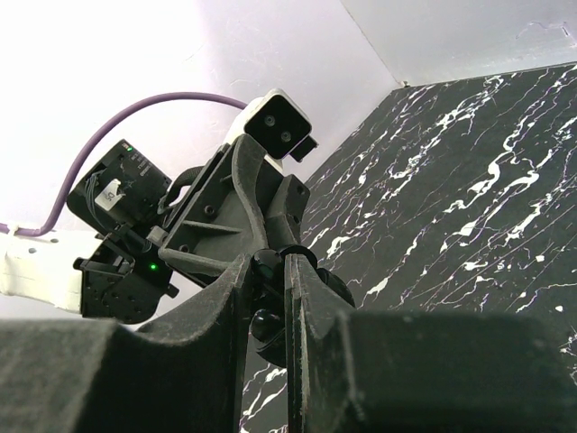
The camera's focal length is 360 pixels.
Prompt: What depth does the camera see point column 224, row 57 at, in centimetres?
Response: 66.7 centimetres

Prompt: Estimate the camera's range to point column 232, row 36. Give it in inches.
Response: 26.1 inches

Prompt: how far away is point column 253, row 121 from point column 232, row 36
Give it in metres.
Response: 0.484 metres

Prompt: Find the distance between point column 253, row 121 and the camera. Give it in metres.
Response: 0.269 metres

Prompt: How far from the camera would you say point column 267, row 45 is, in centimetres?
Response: 68.5 centimetres

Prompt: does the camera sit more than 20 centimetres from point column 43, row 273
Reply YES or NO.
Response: YES

